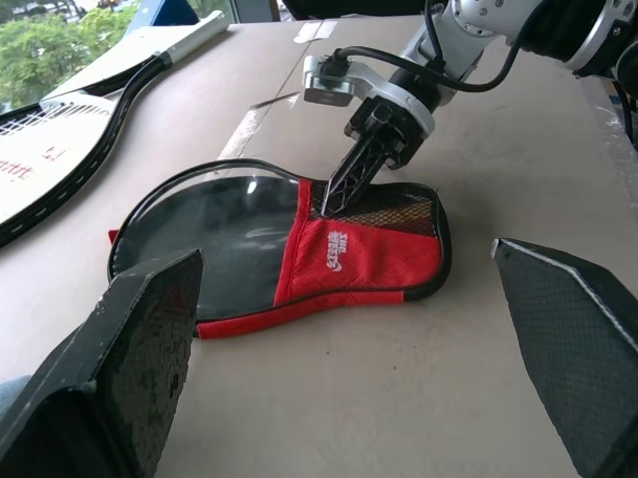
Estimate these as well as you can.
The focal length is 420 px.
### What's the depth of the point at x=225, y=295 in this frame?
Approx. 30.5 cm.

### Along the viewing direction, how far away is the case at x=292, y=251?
Approx. 31.0 cm.

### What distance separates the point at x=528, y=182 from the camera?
Approx. 36.2 cm.

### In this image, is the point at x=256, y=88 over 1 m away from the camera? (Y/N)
N.

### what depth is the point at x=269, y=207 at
Approx. 36.4 cm.

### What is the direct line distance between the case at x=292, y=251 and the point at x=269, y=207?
Approx. 6.9 cm.

